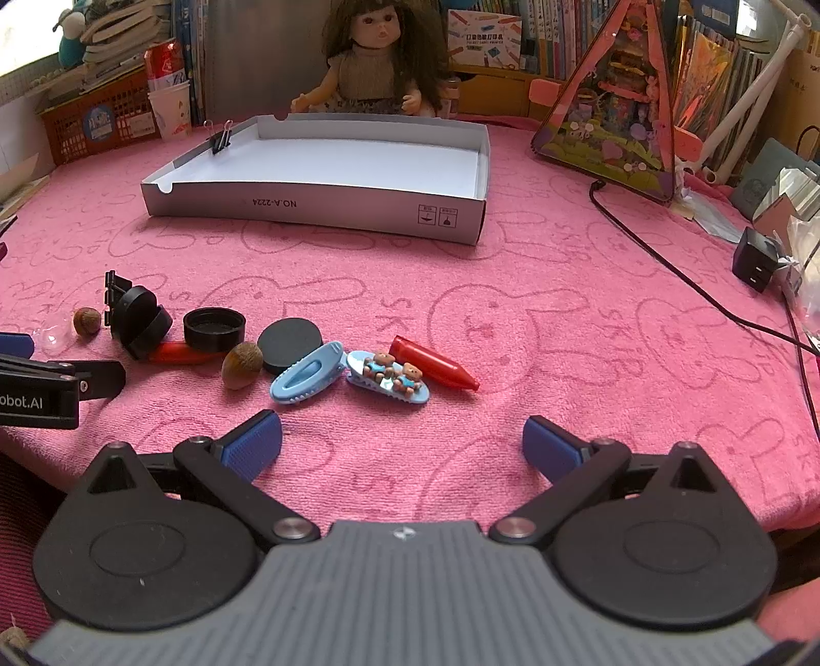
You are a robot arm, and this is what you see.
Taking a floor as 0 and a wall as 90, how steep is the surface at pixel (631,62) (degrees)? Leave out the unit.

78

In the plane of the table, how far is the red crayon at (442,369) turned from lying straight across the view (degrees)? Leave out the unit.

30

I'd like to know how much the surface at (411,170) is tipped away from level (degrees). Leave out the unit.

0

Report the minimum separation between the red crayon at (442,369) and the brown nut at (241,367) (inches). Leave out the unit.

2.3

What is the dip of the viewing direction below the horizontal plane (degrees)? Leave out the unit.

46

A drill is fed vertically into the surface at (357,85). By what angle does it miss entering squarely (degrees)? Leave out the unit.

87

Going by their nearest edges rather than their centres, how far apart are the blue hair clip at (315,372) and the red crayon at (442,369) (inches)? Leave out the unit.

0.9

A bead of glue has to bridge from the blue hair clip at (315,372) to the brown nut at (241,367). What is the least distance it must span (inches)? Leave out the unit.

0.4

